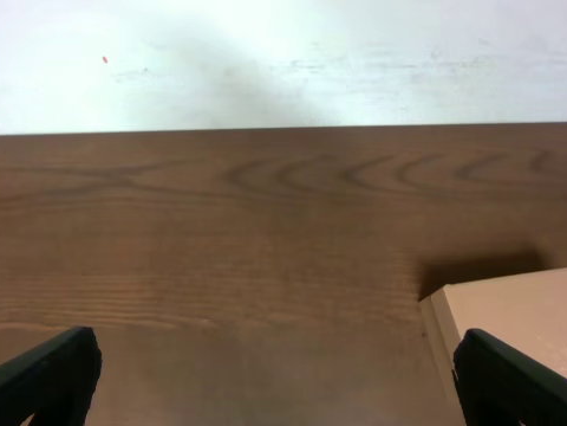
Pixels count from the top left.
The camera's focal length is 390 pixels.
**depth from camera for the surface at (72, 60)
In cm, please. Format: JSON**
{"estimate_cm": 56.5}

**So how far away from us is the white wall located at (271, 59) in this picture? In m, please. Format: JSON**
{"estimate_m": 0.574}

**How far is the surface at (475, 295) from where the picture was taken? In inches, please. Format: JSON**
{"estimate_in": 18.7}

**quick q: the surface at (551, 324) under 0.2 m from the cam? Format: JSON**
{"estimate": false}

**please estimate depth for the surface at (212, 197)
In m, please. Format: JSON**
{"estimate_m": 0.656}

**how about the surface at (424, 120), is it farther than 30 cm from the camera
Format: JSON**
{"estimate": true}

